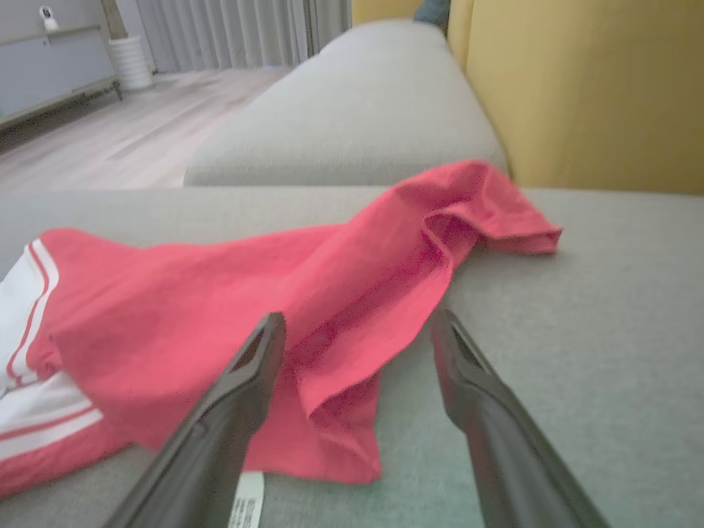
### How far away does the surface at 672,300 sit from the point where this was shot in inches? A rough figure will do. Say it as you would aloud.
Nine inches

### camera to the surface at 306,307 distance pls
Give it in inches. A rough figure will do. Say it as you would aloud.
Seven inches

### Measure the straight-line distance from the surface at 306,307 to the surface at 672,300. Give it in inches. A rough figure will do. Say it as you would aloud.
Nine inches

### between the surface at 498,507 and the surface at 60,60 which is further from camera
The surface at 60,60

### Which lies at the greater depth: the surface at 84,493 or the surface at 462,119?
The surface at 462,119

